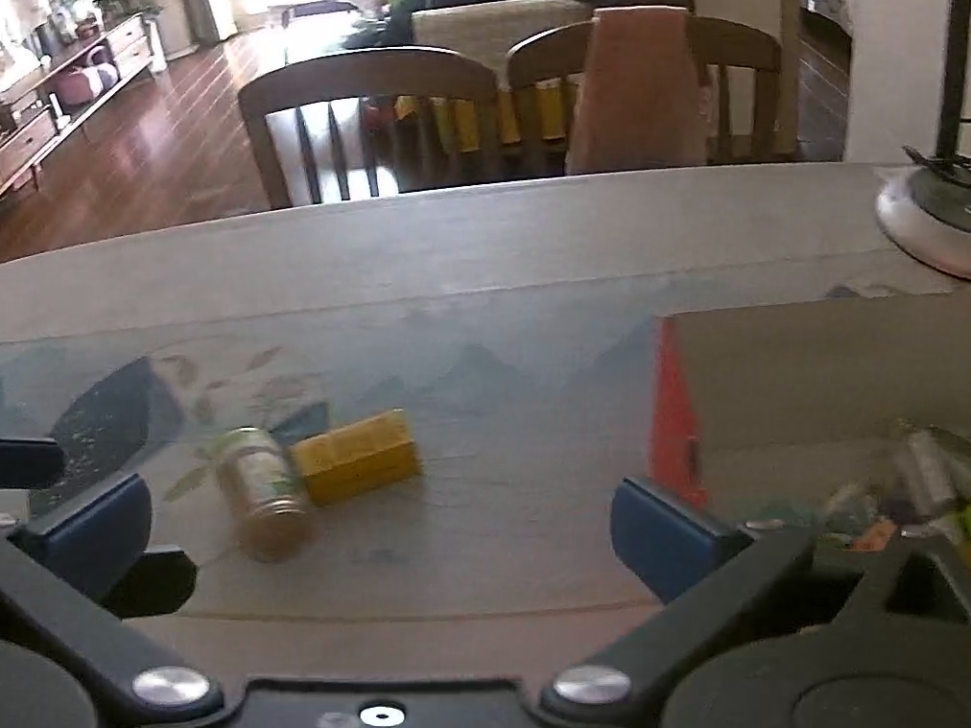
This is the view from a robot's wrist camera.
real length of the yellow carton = 0.07 m
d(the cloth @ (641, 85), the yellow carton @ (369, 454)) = 0.84 m
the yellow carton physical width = 0.04 m
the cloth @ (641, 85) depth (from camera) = 1.01 m
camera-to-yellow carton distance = 0.42 m
